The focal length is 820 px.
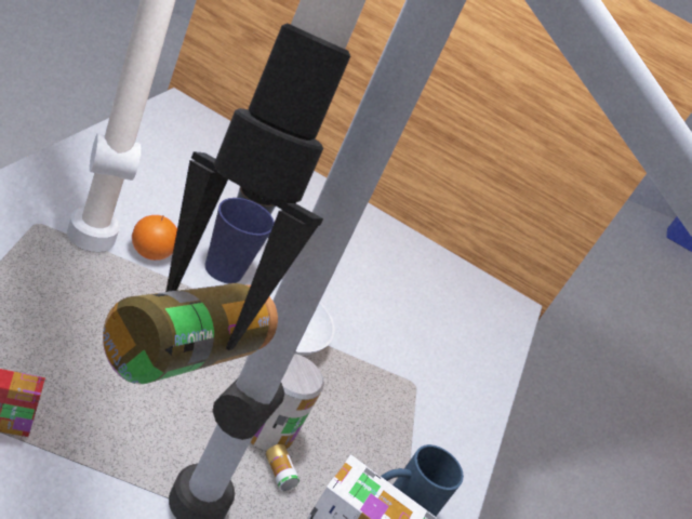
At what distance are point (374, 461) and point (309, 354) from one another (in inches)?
6.91

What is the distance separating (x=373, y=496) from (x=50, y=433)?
0.371 m

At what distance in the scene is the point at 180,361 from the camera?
1.820 ft

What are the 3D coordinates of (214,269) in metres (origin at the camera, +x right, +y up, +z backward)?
(-0.199, -0.016, -1.235)

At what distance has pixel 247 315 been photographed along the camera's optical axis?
590 millimetres

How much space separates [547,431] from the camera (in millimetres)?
2326

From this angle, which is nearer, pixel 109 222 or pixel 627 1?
pixel 109 222

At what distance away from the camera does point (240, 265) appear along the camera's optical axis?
1.226 metres

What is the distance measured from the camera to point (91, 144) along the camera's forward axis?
1.389 meters

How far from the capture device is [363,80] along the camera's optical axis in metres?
1.519

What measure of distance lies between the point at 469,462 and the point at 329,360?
248mm

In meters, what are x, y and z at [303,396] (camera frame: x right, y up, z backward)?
(-0.050, -0.162, -0.965)

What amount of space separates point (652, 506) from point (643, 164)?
6.357 feet

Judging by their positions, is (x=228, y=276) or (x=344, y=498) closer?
(x=344, y=498)

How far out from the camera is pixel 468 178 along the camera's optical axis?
60.22 inches

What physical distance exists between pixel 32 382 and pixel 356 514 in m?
0.380

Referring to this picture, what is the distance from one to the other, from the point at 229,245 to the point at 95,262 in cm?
19.1

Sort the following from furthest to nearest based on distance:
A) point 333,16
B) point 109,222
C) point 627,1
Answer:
point 627,1
point 109,222
point 333,16

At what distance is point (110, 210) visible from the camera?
3.796 ft

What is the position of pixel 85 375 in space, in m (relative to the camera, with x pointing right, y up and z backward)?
(-0.318, -0.142, -0.998)

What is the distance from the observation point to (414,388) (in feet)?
4.050

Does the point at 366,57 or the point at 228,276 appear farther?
the point at 366,57

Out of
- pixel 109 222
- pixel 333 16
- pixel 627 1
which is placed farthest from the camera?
pixel 627 1
